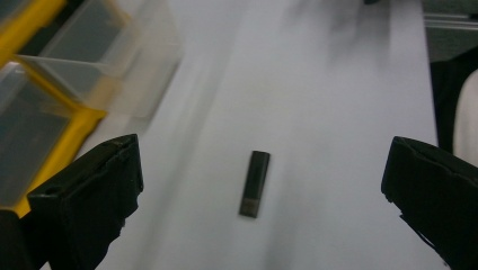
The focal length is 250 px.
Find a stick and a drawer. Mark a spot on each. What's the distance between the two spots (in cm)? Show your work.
Stick: at (255, 183), depth ≈ 22.2 cm
Drawer: at (113, 62), depth ≈ 19.6 cm
Difference across the image ≈ 15.5 cm
Depth difference = 22.2 - 19.6 = 2.6 cm
Straight-line distance = √(difference across the image² + depth difference²) = √(15.5² + 2.6²) = 15.7 cm
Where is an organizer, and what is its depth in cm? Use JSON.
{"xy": [62, 146], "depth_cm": 25.6}
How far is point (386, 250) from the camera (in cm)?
18.8
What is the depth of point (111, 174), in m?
0.070
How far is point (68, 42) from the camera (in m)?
0.229
